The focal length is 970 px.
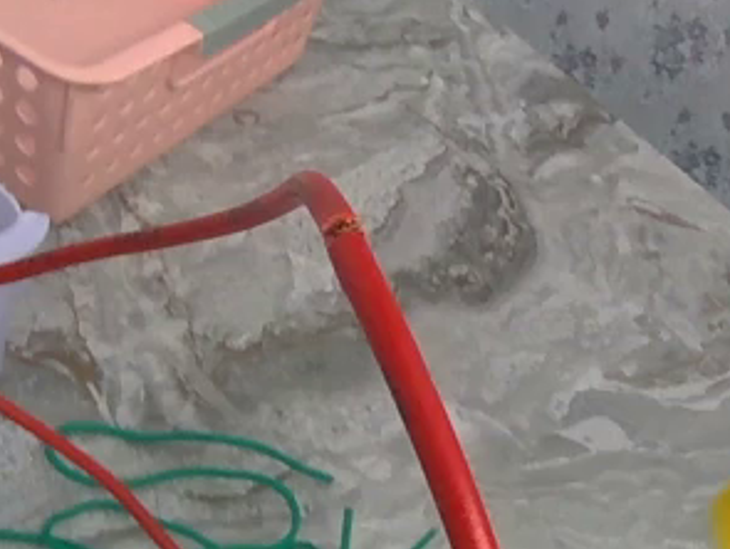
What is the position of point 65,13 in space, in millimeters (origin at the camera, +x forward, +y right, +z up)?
(513, -145, 127)

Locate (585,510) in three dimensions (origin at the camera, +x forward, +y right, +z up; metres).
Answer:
(0.391, 0.091, -0.098)

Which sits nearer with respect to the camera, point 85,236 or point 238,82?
point 85,236

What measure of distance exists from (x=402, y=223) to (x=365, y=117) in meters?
0.08

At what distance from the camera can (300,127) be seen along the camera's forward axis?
20.18 inches

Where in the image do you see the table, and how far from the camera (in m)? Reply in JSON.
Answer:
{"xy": [515, 352], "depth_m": 0.445}

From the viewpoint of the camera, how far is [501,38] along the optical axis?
64.3 centimetres

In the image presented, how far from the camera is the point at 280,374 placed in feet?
1.30

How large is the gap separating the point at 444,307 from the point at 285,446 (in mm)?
115

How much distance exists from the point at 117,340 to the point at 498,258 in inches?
7.59

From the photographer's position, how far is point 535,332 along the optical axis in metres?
0.46

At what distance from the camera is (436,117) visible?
558mm

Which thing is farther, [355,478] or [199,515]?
[355,478]

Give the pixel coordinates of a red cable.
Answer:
[441, 451]

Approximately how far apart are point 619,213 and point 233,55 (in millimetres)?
230

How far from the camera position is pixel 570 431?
420 millimetres

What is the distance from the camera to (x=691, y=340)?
19.26 inches

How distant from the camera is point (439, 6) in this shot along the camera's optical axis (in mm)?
647

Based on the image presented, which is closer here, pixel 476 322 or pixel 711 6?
pixel 476 322
